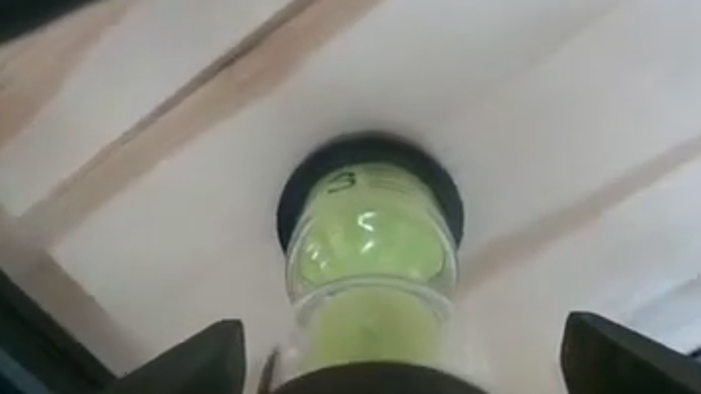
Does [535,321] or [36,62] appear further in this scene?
[535,321]

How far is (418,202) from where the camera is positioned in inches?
5.63

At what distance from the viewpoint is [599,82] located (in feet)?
0.499

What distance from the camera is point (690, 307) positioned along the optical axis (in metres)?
0.177

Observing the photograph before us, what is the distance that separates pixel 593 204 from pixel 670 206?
2.0 cm

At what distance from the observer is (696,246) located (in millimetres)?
169

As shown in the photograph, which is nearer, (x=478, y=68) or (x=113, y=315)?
(x=478, y=68)

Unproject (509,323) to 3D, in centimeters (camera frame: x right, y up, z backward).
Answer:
(4.5, -3.6, -18.0)

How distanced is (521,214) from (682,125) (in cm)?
4.4

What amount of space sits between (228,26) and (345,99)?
3.2 centimetres

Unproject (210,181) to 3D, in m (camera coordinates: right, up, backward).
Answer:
(-0.036, 0.004, -0.164)

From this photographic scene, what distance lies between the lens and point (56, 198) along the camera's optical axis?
0.167m

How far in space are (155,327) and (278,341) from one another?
0.035 meters

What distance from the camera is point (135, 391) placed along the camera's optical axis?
74 mm

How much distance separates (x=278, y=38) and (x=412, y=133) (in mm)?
39

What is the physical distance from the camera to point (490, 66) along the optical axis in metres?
0.151

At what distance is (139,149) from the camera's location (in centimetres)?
16.1

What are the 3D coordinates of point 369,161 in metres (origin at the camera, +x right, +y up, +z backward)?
(0.004, 0.008, -0.154)

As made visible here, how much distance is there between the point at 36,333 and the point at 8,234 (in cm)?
2.8

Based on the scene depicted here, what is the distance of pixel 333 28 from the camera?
14.8 cm
